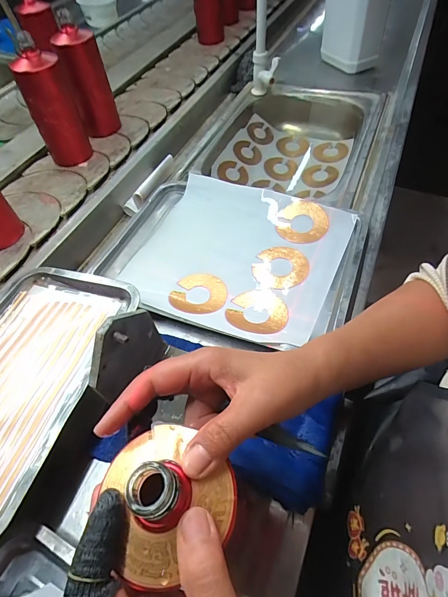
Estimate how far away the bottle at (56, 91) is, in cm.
63.6
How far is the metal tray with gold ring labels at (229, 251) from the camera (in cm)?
52.4
